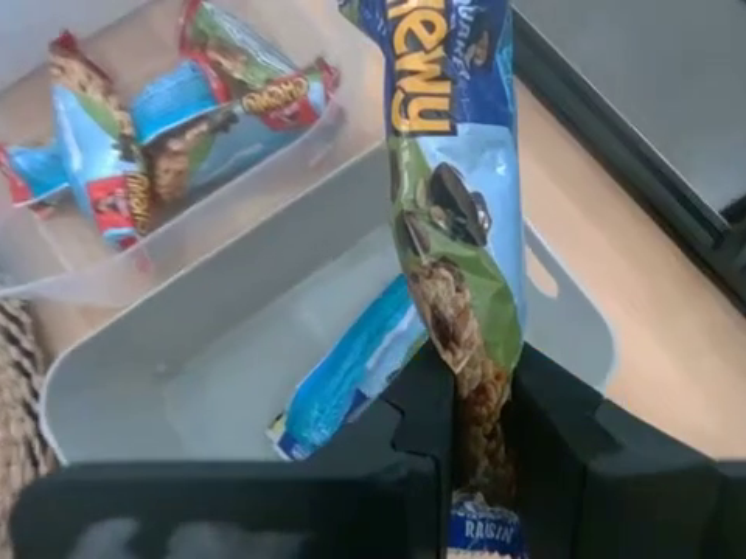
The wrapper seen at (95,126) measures 3.8 centimetres across.
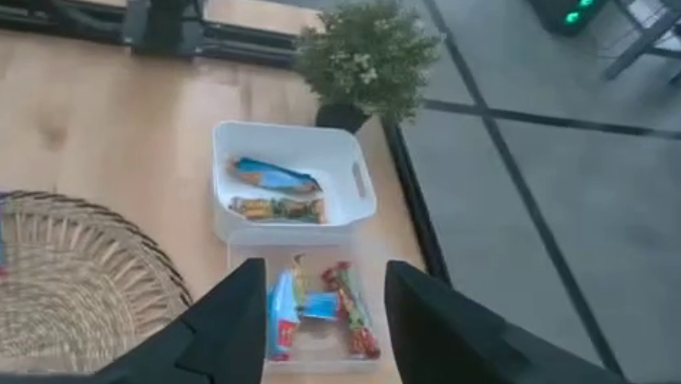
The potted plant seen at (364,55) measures 17.9 centimetres across.
